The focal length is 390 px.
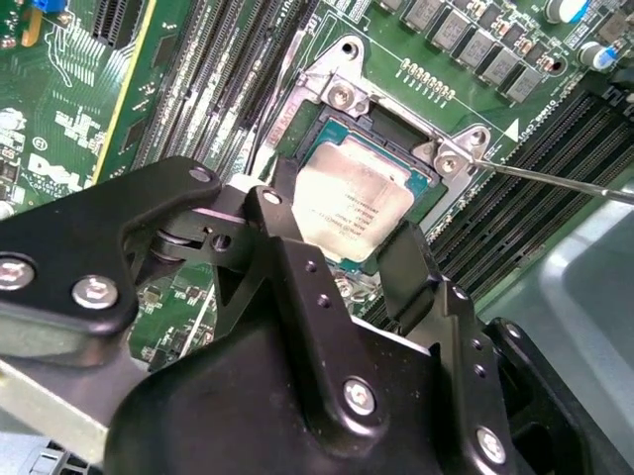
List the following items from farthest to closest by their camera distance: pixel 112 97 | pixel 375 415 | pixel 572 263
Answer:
pixel 572 263 → pixel 112 97 → pixel 375 415

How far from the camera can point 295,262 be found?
0.087 metres

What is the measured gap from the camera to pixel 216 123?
140mm

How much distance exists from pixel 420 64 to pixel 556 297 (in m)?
0.110

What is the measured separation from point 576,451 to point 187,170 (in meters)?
0.113

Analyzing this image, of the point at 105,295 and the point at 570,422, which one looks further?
the point at 570,422

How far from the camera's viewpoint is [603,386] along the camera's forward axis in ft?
0.426

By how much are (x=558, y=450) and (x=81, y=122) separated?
176 millimetres

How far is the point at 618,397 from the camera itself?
0.410 ft

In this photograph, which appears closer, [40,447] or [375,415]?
[375,415]

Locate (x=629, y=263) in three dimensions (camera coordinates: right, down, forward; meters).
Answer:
(0.116, 0.011, 0.143)

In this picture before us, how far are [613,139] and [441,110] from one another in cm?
6.4

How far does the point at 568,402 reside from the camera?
0.312 feet

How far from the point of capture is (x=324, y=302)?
0.082 meters

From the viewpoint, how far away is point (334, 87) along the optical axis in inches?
5.13

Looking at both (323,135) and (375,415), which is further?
(323,135)

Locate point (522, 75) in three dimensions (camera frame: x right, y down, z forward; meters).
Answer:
(0.067, -0.051, 0.126)

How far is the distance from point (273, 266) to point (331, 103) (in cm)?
6.9

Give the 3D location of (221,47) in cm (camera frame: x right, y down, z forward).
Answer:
(-3.1, -6.1, 12.7)

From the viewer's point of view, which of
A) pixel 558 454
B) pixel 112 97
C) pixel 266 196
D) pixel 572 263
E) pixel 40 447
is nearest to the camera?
pixel 558 454

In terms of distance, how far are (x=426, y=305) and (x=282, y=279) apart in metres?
0.056

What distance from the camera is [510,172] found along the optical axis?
13.9 cm

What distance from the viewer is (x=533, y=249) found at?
0.549 feet
